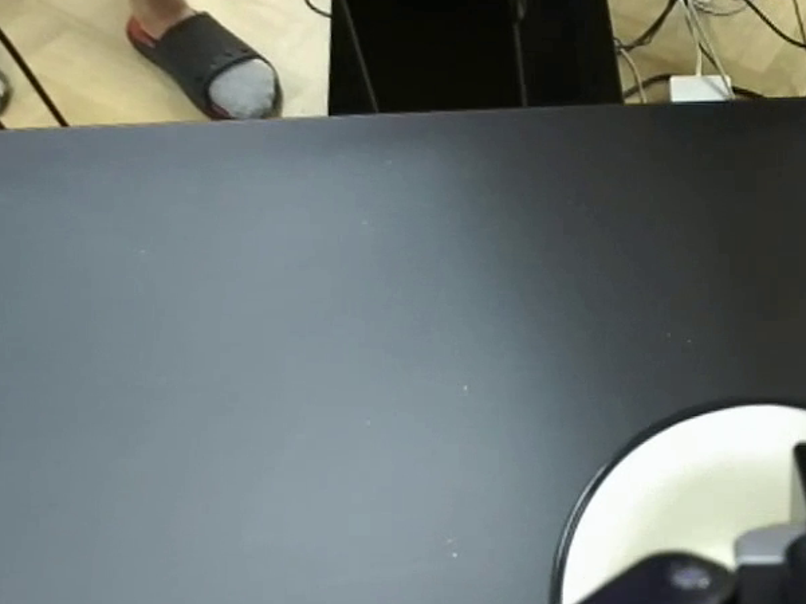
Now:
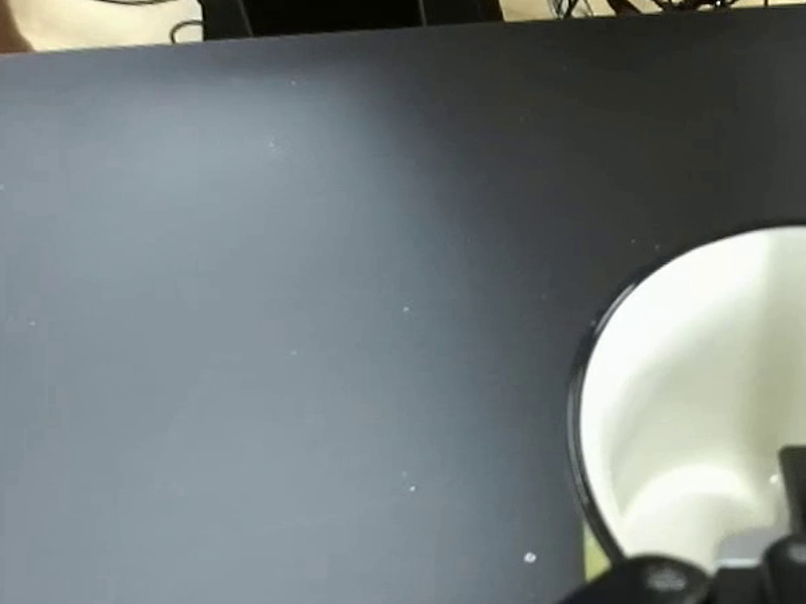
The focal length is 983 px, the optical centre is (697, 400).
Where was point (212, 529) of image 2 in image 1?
[294, 576]
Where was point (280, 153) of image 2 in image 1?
[376, 229]
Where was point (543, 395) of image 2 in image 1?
[581, 469]
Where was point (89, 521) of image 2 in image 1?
[198, 560]
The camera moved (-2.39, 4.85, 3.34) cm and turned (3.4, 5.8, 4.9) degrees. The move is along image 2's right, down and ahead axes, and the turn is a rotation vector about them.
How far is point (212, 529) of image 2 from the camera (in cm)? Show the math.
Match in image 1: (294, 576)
Lens distortion: small
Without the rotation = (294, 576) rotated by (-3.4, -5.8, -4.9) degrees = (186, 688)
Disparity in y = 688 - 529 = 159 px
Pixels from centre = 688 - 400 = 288 px
Depth = (focal length * move down - pixels from centre * move ahead) / disparity = (983 * 4.85 - 288 * 3.34) / 159 = (4767.55 - 961.92) / 159 = 3805.63 / 159 = 23.9 cm
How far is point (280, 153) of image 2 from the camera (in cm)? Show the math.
Match in image 1: (376, 229)
Lens distortion: small
Without the rotation = (376, 229) rotated by (-3.4, -5.8, -4.9) degrees = (253, 316)
Disparity in y = 316 - 153 = 163 px
Pixels from centre = 316 - 400 = -84 px
Depth = (focal length * move down - pixels from centre * move ahead) / disparity = (983 * 4.85 - (-84) * 3.34) / 163 = (4767.55 - (-280.56)) / 163 = 5048.11 / 163 = 31.0 cm
